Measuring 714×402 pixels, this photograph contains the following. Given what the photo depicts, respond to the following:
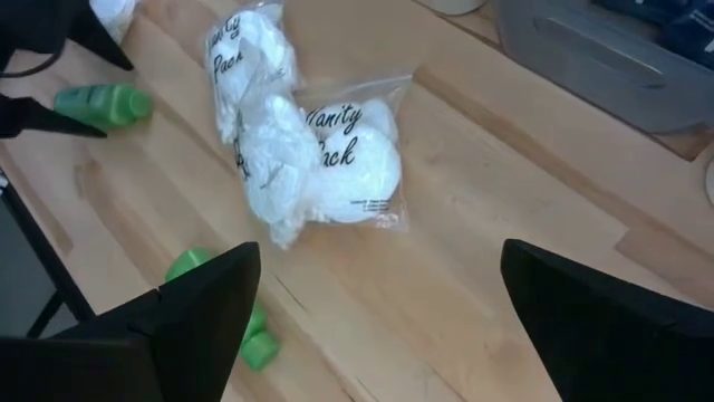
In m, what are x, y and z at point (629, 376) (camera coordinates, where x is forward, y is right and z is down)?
(0.069, 0.053, 0.034)

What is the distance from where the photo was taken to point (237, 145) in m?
0.23

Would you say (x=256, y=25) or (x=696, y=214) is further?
(x=256, y=25)

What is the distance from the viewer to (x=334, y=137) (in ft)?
0.76

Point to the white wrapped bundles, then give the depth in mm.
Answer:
[302,158], 208 mm

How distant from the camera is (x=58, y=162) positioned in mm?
365

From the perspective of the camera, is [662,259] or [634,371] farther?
[662,259]

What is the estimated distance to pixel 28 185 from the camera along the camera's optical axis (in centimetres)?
37.9

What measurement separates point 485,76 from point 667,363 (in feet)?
0.65

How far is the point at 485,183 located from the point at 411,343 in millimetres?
108

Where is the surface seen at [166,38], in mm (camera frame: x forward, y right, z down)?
(329, -172, -146)

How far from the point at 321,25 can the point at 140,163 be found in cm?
20.1

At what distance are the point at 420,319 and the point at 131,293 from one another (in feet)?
0.82

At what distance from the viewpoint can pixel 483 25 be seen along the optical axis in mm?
230

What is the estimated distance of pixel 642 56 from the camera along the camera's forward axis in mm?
138

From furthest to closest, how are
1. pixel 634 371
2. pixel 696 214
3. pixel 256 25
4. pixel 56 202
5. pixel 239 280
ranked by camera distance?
pixel 56 202 → pixel 256 25 → pixel 696 214 → pixel 239 280 → pixel 634 371

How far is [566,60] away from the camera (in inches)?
8.25

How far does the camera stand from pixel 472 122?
0.23 m
